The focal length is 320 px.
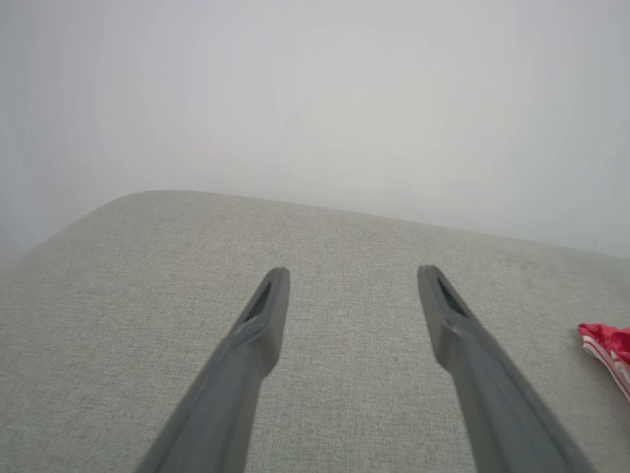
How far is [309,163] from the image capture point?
648 mm

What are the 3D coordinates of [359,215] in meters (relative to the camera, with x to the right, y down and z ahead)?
(0.069, -0.033, 0.494)

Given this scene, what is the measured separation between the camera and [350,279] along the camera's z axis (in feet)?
1.11

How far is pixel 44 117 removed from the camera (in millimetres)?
668

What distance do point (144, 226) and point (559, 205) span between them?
760 mm

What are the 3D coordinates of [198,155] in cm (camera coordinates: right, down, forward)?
(-22.8, -16.2, 66.8)

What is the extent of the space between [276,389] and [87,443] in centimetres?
11.1

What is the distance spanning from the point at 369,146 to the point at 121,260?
17.58 inches

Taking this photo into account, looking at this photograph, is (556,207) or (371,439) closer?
(371,439)

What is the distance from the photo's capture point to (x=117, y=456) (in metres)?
0.20

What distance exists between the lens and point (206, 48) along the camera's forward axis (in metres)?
0.56

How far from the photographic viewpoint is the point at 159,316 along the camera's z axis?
288mm

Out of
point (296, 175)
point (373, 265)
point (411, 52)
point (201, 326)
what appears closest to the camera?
point (201, 326)

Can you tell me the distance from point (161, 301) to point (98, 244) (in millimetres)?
142

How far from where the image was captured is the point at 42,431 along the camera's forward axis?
0.685ft

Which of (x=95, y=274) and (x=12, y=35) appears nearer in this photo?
(x=95, y=274)

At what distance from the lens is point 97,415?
0.713 feet

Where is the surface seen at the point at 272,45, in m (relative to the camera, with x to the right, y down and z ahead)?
(-0.072, -0.324, 0.549)

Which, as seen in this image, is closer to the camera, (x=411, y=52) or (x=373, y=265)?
(x=373, y=265)

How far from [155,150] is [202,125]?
0.12m

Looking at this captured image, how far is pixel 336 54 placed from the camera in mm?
543

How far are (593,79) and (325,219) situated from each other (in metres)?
0.55

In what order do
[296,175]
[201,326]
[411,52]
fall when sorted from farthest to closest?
[296,175]
[411,52]
[201,326]
